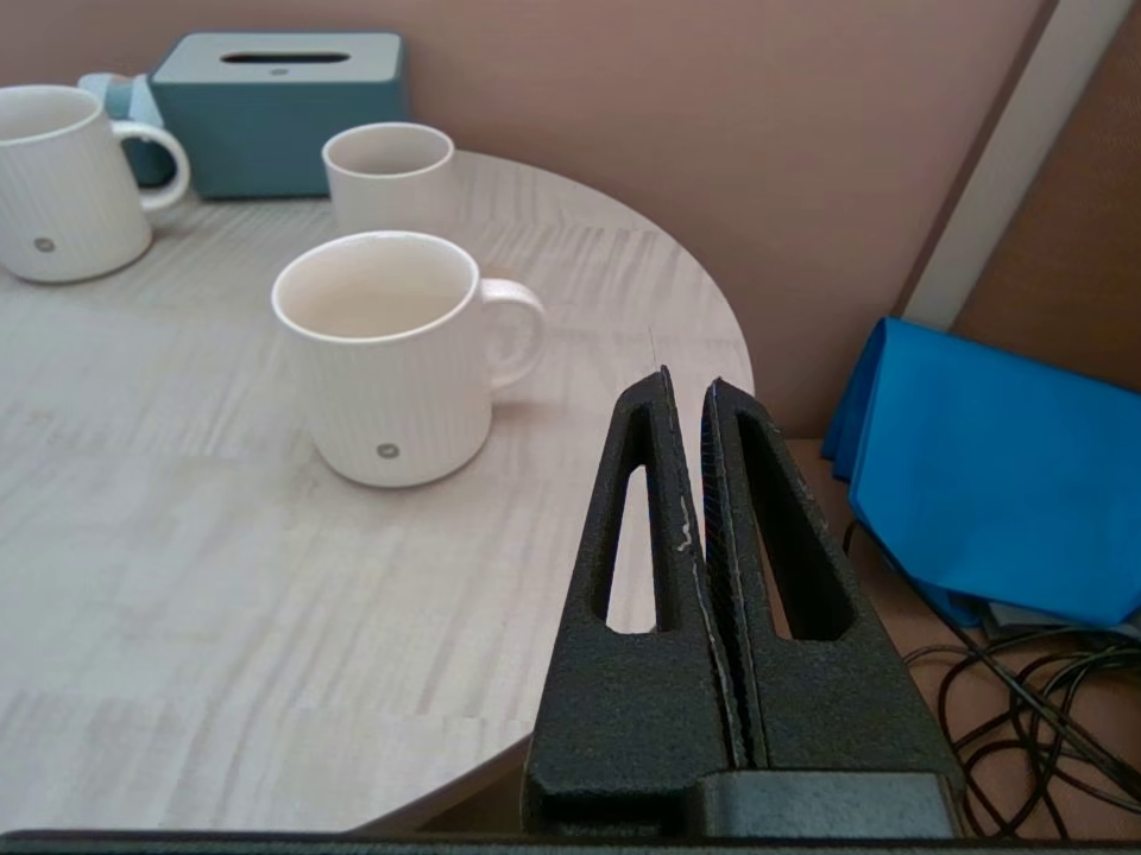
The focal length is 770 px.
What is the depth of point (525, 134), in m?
0.708
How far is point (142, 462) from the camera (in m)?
0.396
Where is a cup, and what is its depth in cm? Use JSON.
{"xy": [396, 355], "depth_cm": 32.7}
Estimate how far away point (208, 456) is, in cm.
40.1
